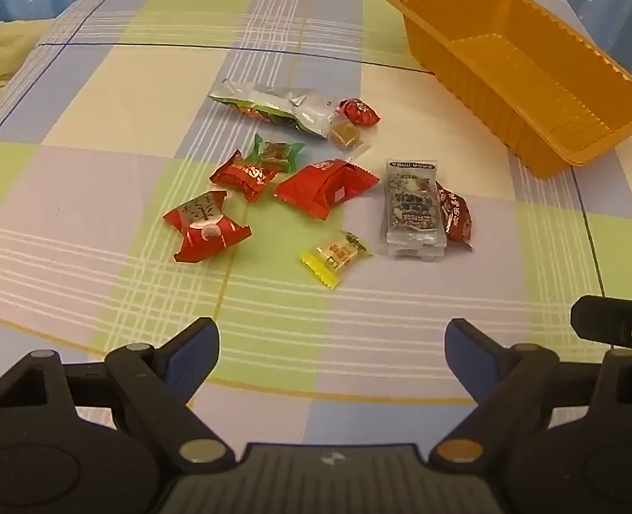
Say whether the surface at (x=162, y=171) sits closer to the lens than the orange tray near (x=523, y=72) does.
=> Yes.
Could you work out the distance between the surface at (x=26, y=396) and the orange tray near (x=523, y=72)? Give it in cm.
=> 55.3cm.
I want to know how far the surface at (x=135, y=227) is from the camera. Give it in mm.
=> 316mm.
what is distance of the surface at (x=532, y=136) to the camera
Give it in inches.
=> 13.3in.
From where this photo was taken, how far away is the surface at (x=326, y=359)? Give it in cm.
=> 27.3cm.
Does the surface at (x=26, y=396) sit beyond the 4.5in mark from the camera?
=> No.
